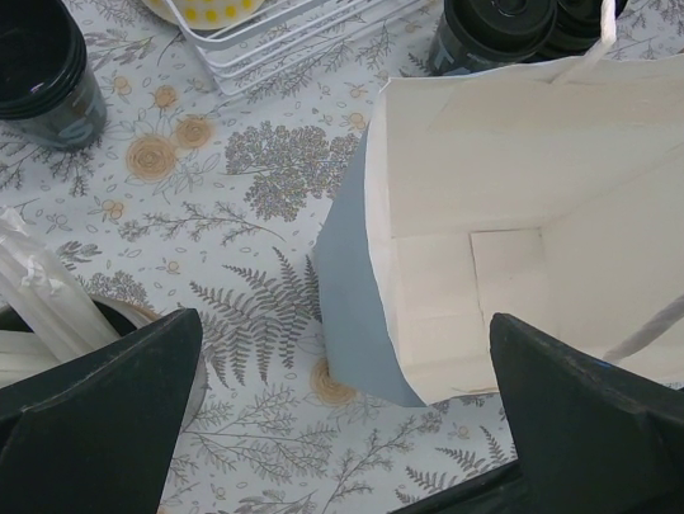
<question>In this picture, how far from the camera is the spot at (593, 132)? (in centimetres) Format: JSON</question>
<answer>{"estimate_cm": 24.3}</answer>
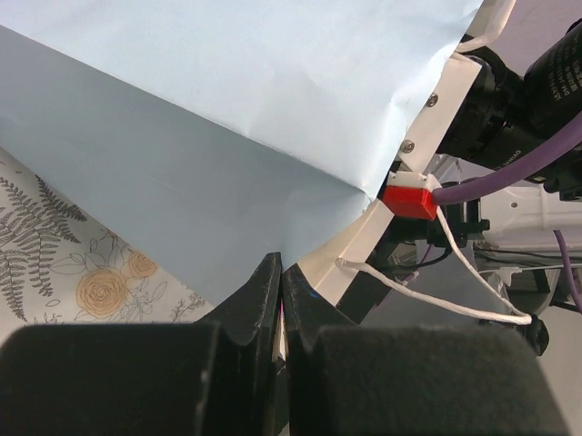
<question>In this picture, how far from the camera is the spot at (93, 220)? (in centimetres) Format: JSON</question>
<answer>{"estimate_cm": 29.6}</answer>
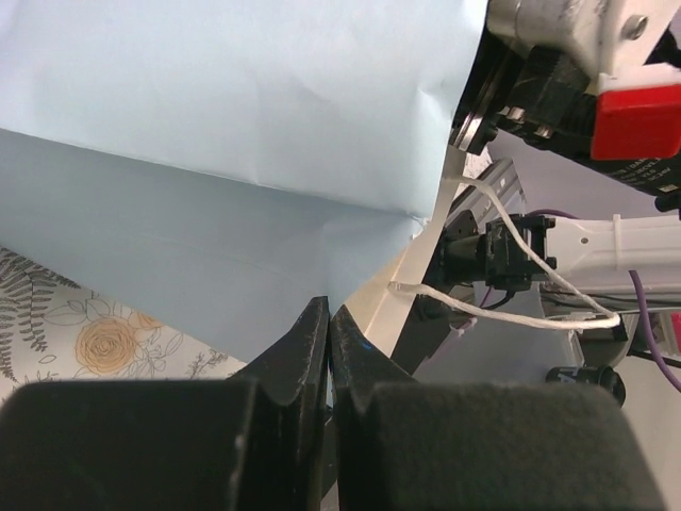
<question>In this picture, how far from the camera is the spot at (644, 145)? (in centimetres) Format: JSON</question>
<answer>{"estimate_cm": 10.3}</answer>
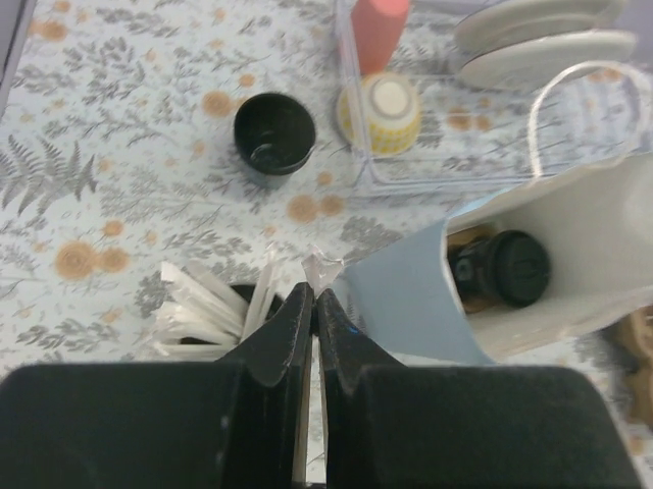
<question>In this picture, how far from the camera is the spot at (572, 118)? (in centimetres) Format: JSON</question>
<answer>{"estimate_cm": 65.8}</answer>
